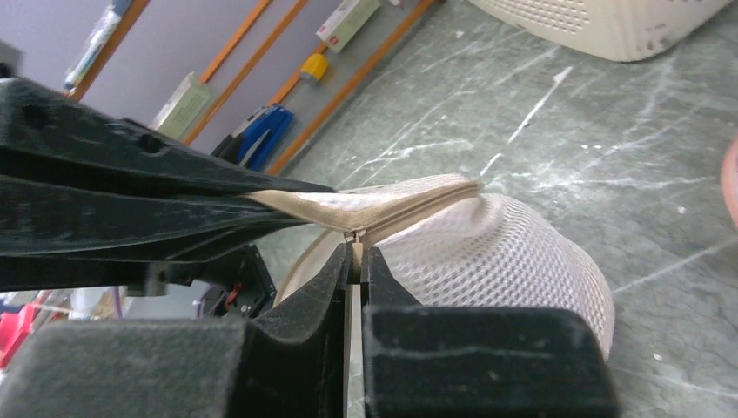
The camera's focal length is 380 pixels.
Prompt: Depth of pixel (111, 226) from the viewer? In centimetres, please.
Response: Approx. 12.5 centimetres

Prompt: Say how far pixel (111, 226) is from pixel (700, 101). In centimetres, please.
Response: Approx. 39.9 centimetres

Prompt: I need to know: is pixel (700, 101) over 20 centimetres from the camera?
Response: Yes

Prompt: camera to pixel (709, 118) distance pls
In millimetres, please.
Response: Approx. 289 millimetres

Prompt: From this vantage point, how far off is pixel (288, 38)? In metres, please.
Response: Approx. 0.679 metres

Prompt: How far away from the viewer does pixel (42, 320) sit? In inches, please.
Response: Approx. 42.8 inches

